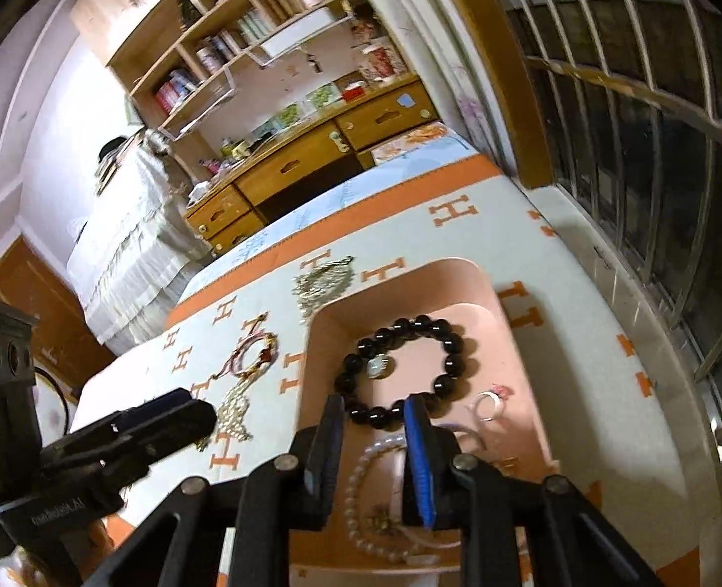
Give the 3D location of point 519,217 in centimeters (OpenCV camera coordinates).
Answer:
(14.4, -7.2, 25.2)

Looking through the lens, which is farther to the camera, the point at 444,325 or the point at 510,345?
the point at 444,325

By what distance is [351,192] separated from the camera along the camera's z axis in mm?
484

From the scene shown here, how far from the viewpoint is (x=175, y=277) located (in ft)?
4.562

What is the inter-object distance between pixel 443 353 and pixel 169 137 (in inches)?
64.82

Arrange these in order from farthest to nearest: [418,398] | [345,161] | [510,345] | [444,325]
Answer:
[345,161] → [444,325] → [510,345] → [418,398]

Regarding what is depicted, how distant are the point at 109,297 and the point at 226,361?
1.911 metres

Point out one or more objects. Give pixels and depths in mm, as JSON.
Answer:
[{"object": "pink tray", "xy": [322, 328], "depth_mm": 227}]

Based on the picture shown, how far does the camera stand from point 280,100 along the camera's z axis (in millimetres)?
1371

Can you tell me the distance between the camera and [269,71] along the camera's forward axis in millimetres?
1251

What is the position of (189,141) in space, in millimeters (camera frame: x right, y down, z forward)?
(-937, -854, 1370)

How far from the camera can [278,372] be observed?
10.91 inches

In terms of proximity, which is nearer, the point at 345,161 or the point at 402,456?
the point at 402,456

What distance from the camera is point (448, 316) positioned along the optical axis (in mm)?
216

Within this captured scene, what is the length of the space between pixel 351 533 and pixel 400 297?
0.523 ft

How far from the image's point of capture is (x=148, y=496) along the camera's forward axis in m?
0.253

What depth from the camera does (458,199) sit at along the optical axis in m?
0.318

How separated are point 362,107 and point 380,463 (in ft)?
3.565
